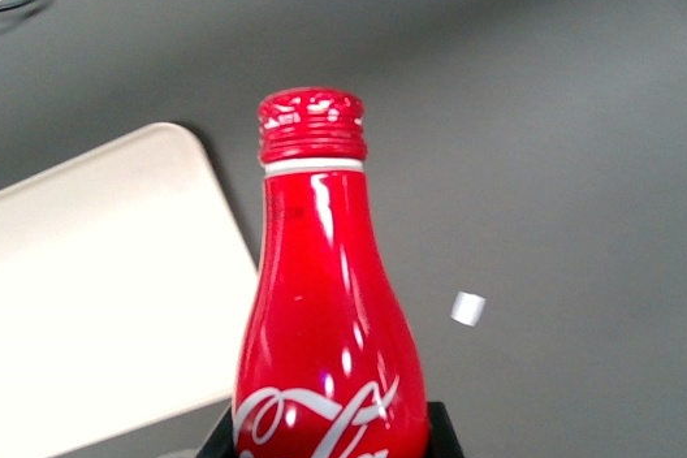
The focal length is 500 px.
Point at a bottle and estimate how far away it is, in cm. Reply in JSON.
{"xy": [329, 402], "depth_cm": 11.1}
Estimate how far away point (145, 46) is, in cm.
44.5
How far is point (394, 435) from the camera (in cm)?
11.5
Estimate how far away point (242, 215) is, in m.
0.470
